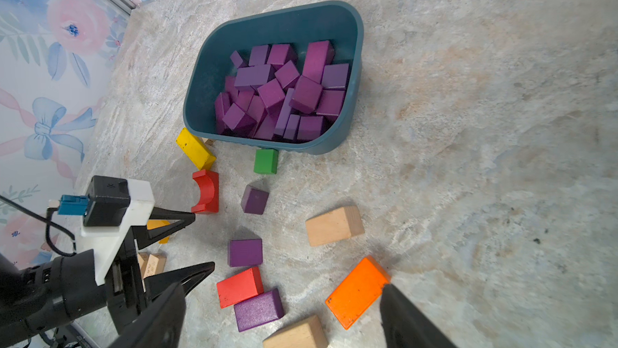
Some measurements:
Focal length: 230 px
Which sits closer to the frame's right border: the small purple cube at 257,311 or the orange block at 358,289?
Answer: The orange block.
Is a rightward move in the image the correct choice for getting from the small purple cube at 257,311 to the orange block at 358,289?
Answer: Yes.
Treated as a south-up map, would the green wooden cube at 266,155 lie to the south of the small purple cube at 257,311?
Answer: Yes.
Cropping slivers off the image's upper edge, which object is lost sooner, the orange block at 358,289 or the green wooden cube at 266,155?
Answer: The green wooden cube.
